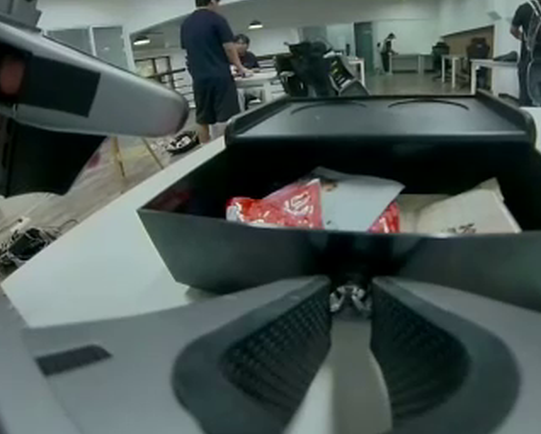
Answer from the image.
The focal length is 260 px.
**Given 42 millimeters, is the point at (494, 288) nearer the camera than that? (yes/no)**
no

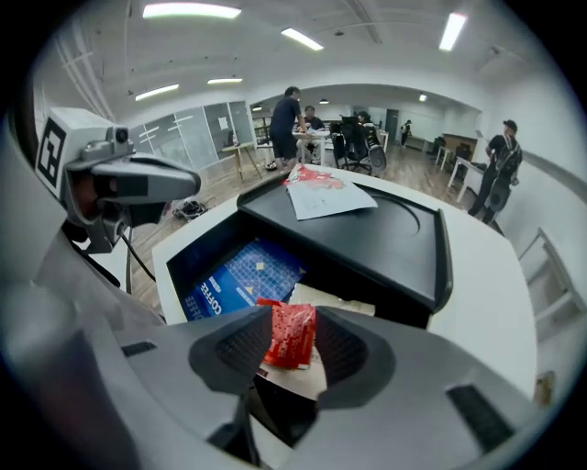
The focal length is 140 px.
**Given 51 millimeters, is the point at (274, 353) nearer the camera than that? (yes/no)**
no

